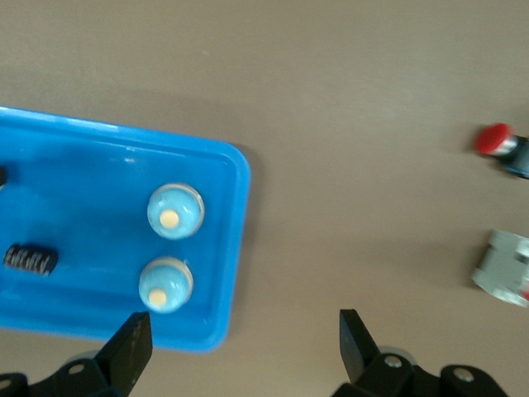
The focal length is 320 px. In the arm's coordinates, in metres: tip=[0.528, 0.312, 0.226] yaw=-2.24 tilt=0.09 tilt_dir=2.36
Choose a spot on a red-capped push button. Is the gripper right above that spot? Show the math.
Red-capped push button: pixel (497, 141)
Spot straight below the gripper: (257, 208)
Gap right in the picture ≈ 0.267 m
Gap up in the picture ≈ 0.080 m
Picture right, in the arm's axes = (cos(yaw), sin(yaw)) = (cos(-2.24), sin(-2.24)) = (-0.620, -0.784)
Picture up, in the arm's axes = (-sin(yaw), cos(yaw)) = (0.784, -0.620)
Move = gap right × picture right + gap up × picture up = 0.267 × (-0.620, -0.784) + 0.080 × (0.784, -0.620) = (-0.103, -0.259) m
Target = tip + move = (0.528, 0.312) + (-0.103, -0.259) = (0.425, 0.053) m
Length of the move = √((-0.103)² + (-0.259)²) = 0.279 m
Lined up (within 0.02 m)? 0.279 ≥ 0.02, so no
